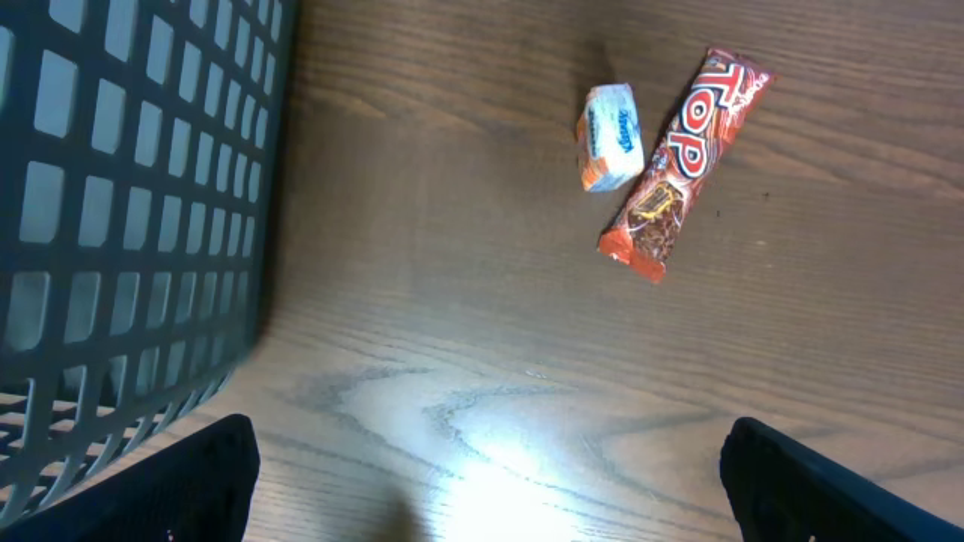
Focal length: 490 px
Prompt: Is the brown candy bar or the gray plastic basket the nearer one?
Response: The nearer one is the gray plastic basket.

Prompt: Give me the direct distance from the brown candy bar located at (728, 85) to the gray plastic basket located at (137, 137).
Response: Best guess: 350mm.

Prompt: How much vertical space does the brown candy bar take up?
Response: It stands 26mm high.

